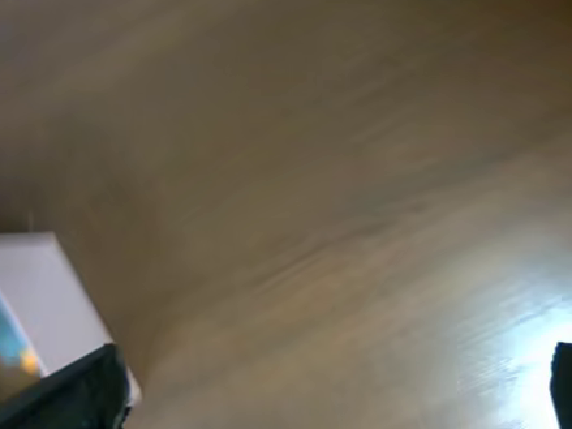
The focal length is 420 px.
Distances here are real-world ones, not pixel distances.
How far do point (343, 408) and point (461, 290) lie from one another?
0.17 meters

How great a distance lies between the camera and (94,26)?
18.44 inches

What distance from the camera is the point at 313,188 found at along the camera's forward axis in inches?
17.23

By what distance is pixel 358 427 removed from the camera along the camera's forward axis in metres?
0.42

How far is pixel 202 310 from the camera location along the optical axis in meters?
0.45

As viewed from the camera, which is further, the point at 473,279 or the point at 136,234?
the point at 136,234

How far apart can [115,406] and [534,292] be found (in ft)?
1.42

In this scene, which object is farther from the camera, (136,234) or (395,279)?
(136,234)

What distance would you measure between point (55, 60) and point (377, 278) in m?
0.41

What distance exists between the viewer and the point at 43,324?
0.38m

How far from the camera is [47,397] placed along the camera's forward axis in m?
0.08

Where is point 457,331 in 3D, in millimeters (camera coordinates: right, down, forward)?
(177, 120, 417)

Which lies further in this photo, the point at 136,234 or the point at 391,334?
the point at 136,234

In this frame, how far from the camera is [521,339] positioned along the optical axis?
0.41 metres

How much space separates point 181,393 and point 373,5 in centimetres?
44.9

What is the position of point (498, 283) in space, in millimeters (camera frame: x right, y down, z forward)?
(219, 71, 414)

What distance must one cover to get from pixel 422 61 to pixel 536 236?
8.53 inches

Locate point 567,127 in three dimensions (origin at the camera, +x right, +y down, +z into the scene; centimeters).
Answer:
(29.4, -9.1, 41.1)

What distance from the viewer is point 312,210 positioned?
1.434 feet

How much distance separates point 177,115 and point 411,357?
0.35 m

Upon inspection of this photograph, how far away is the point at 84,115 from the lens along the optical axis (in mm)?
466
